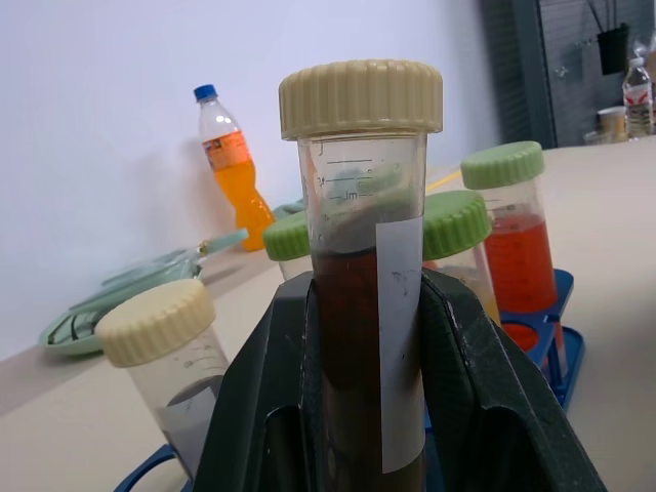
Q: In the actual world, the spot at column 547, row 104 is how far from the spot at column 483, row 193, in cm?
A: Roughly 109.6 cm in a straight line.
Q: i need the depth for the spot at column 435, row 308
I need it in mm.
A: It's 76 mm away.
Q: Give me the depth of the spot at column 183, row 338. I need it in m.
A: 0.120 m from the camera.
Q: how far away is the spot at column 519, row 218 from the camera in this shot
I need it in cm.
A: I'd say 18.1 cm.
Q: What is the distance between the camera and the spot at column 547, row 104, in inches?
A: Its depth is about 42.3 in.
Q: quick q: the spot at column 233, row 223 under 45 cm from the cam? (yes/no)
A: no
